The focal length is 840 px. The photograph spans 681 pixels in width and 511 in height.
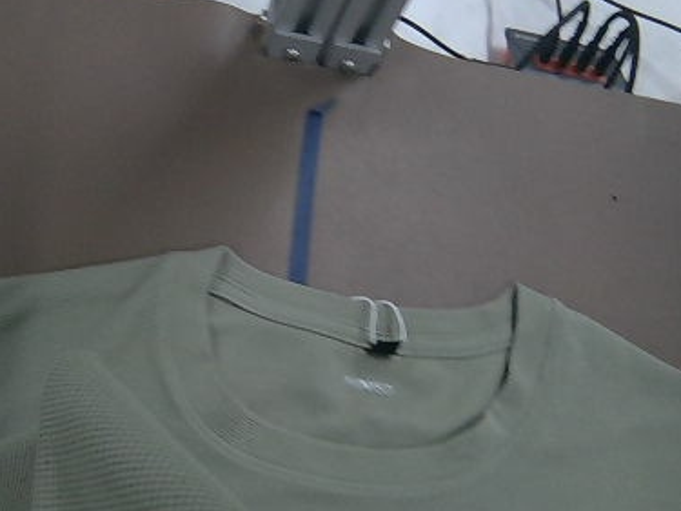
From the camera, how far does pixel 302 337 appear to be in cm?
41.6

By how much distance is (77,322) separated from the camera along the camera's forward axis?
0.386m

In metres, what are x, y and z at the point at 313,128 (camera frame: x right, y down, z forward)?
(-0.015, -0.070, 0.470)

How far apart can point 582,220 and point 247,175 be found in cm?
19.6

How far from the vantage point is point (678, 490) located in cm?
44.2

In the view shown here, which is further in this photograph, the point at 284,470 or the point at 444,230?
the point at 444,230

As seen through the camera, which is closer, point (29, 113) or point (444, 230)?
point (29, 113)

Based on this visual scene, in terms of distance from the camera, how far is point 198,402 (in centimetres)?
38.8

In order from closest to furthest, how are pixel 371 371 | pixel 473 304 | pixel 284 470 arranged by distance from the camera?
pixel 284 470
pixel 371 371
pixel 473 304

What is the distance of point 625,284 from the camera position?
487mm

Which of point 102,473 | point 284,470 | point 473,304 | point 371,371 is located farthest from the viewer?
point 473,304

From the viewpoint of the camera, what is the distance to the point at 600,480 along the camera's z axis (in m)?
0.431

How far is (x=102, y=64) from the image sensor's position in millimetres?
447

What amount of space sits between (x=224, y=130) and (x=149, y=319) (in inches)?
4.57

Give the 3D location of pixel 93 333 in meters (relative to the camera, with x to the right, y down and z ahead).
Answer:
(-0.115, 0.036, 0.386)

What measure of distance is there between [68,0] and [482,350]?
29.2 centimetres

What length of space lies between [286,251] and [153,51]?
0.135 metres

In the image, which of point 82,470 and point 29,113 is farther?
point 29,113

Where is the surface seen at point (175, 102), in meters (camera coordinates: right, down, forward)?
(-0.089, -0.082, 0.451)

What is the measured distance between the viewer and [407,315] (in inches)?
17.31

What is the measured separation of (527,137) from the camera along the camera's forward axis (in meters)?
0.510

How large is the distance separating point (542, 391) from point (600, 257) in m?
0.095

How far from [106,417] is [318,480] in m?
0.174
